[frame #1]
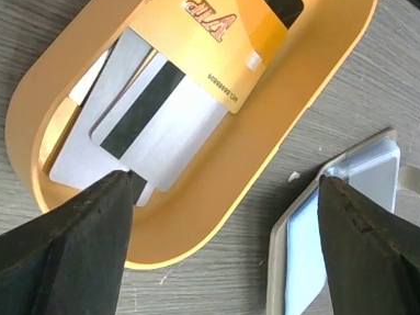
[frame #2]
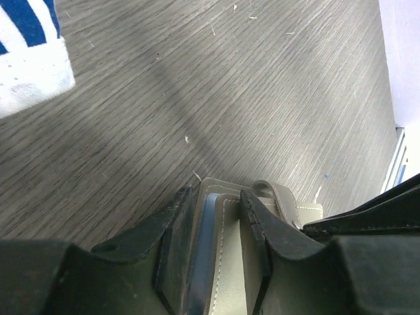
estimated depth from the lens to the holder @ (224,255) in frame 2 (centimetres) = 14.9
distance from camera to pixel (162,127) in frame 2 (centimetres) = 13.9
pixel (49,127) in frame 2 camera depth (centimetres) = 10.5
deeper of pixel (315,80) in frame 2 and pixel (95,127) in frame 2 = pixel (315,80) in frame 2
